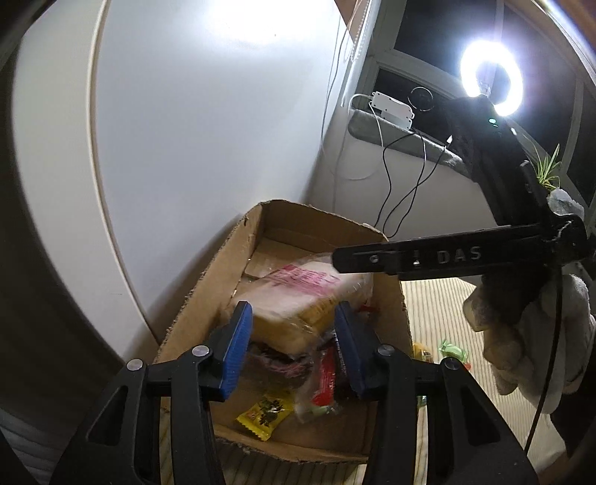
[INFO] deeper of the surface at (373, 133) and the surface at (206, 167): surface at (373, 133)
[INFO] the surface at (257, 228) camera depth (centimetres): 28.4
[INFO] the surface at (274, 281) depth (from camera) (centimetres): 19.3
